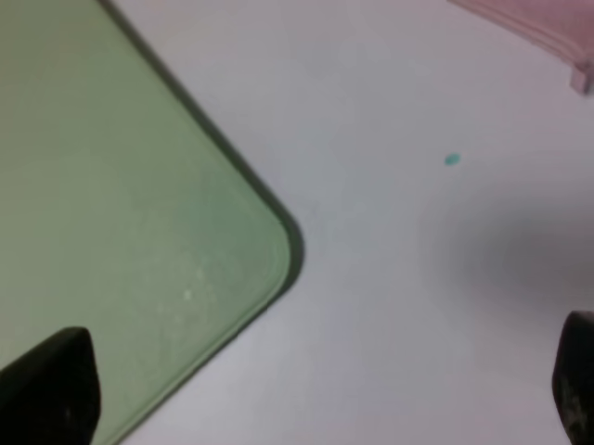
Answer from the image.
> Relative to the towel at x=543, y=28, which way is the tray at x=111, y=185 in the photo: right or left?
Options: left | right
left
> The gripper should steer clear of the towel at x=543, y=28. Does that mean moving down or up in the image?
Options: up | down
down
> In the photo, compared with the tray at x=111, y=185, is the towel at x=543, y=28 down or up?
Options: up | down
up
> Would advancing the gripper 540 mm along its pointing direction leave the fingertips short of the point level with the tray at x=111, y=185?
Options: No | Yes
No
